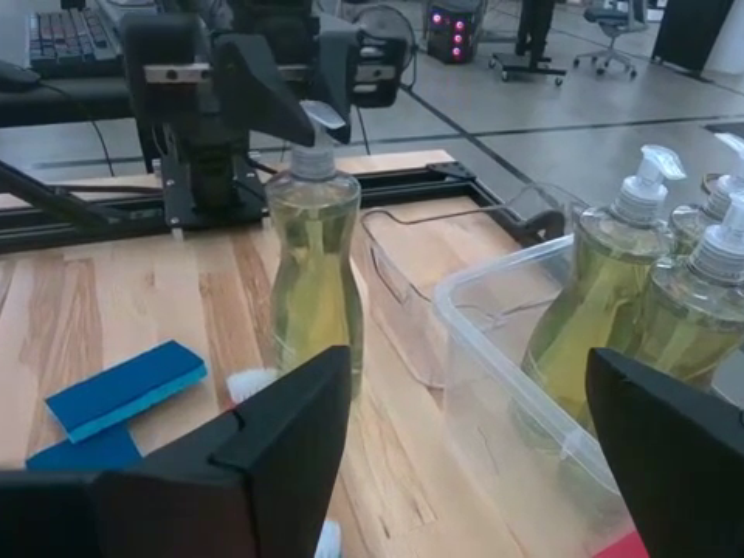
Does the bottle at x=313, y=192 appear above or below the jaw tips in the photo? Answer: above
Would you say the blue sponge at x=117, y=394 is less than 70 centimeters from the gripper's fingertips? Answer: yes
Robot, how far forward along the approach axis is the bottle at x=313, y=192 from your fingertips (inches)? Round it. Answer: approximately 9 inches
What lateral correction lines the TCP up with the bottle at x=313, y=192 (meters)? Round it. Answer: left 0.08 meters
